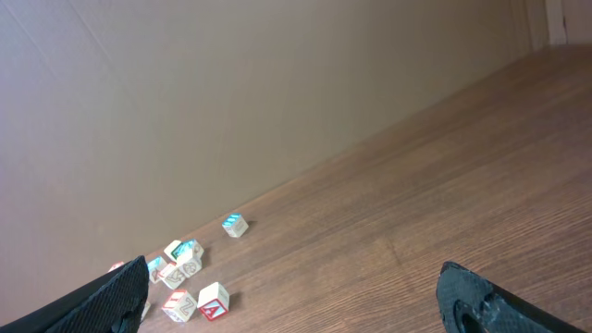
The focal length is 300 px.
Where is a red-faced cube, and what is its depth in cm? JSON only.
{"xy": [215, 297], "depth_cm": 37.7}
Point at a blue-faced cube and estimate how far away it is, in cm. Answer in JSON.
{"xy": [235, 225], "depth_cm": 54.0}
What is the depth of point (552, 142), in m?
0.360
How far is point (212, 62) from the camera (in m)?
0.548
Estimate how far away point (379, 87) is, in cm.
59.1
